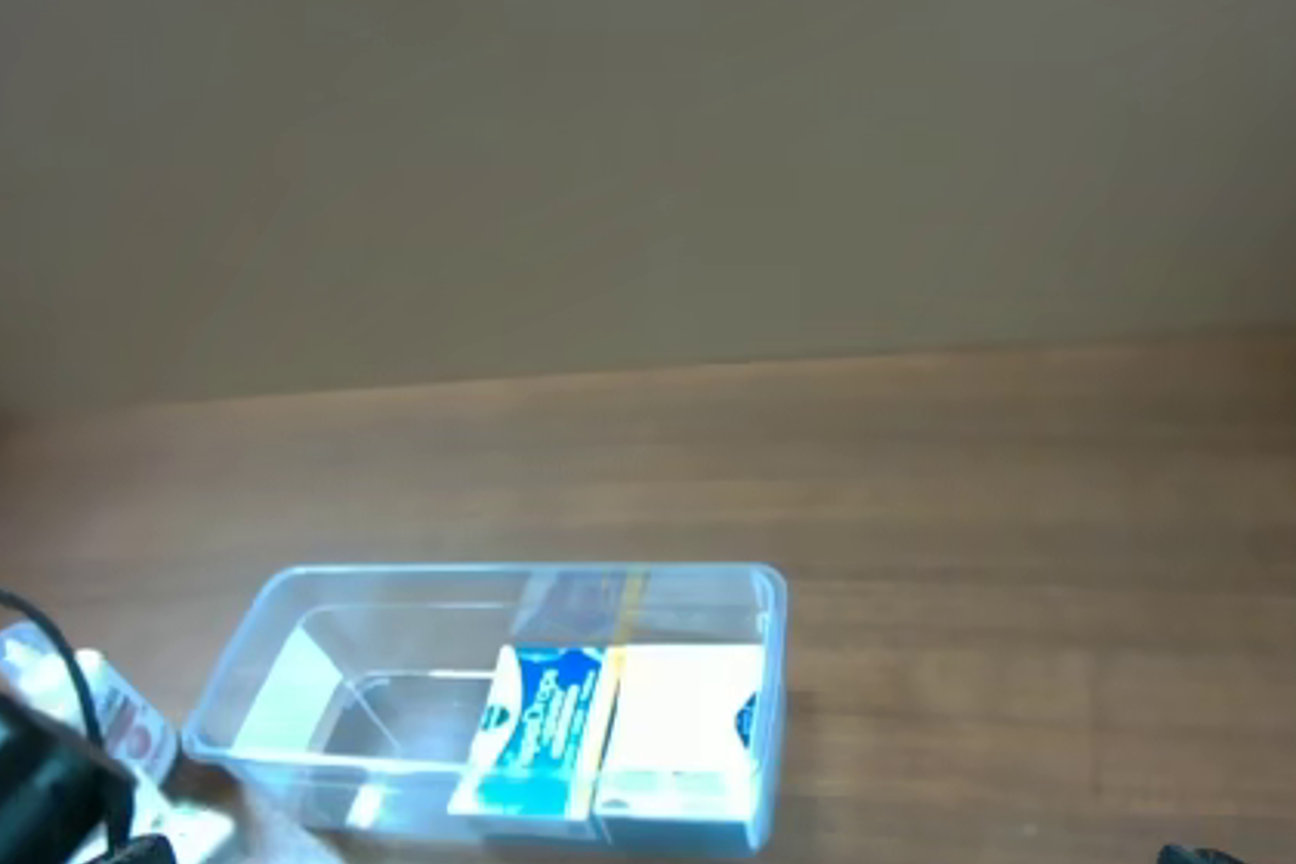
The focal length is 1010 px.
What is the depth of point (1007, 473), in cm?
68.0
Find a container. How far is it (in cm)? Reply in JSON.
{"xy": [448, 698], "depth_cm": 63.7}
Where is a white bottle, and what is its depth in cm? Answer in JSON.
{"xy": [140, 739], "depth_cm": 62.1}
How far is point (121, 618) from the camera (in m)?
0.76
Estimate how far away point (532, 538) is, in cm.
72.9
